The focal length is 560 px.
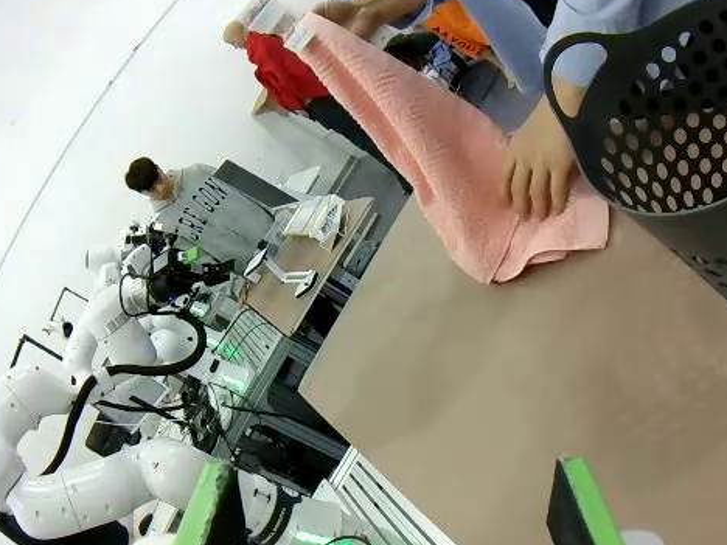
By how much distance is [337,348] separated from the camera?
44.41 inches

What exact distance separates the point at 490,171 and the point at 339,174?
217.64 inches

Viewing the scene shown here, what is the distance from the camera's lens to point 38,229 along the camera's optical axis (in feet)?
13.036

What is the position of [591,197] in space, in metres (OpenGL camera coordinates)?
(0.289, 0.098, -0.672)

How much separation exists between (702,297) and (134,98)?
4.512 m

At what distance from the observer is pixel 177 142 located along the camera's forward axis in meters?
4.364

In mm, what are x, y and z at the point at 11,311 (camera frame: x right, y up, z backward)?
(-2878, -270, -3947)

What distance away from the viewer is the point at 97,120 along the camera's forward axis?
13.274 ft

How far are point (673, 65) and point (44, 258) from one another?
4.600 metres

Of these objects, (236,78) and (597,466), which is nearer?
(597,466)

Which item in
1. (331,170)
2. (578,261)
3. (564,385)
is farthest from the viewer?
(331,170)

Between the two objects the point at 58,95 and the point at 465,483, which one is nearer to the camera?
the point at 465,483

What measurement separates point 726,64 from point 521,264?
1.261 feet

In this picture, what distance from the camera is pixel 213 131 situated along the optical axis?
4483 mm

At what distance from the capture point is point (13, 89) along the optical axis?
371.2 cm

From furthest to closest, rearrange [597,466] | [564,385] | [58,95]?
1. [58,95]
2. [564,385]
3. [597,466]

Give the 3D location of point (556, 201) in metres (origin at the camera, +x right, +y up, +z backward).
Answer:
(0.244, 0.093, -0.679)

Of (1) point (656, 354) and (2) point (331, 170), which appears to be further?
(2) point (331, 170)

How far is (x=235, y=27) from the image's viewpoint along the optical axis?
408.7 cm

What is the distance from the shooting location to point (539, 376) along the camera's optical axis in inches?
23.58

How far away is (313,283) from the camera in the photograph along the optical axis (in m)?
2.128

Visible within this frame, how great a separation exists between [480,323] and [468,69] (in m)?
4.117

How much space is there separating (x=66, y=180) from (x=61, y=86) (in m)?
0.774
